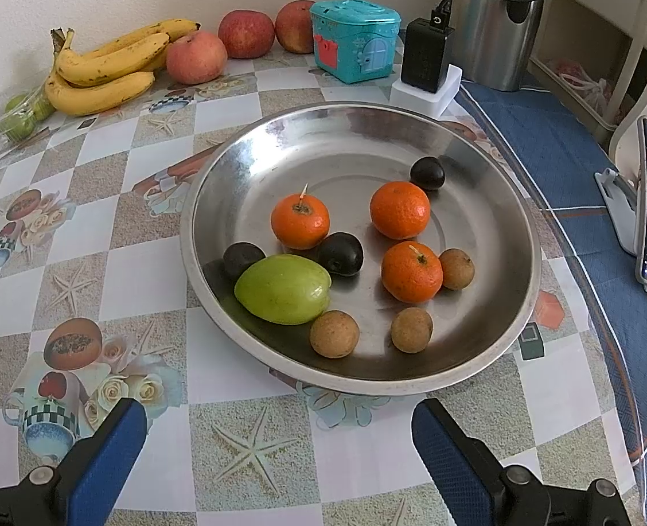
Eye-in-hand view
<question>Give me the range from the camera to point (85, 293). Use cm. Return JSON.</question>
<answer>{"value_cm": 21.1}</answer>
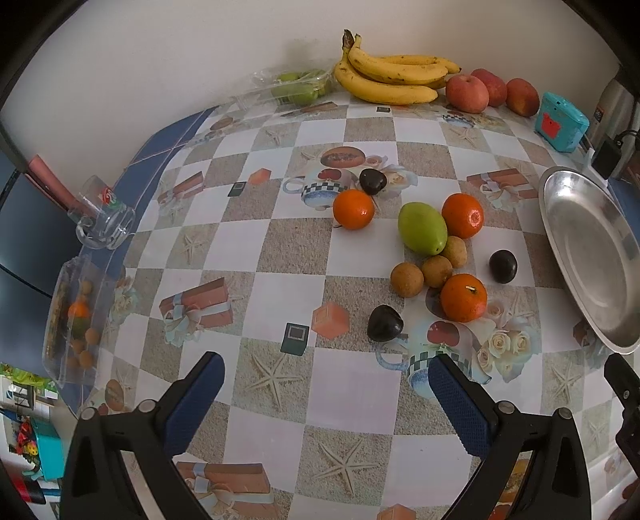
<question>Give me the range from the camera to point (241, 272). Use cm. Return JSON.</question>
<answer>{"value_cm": 22.6}</answer>
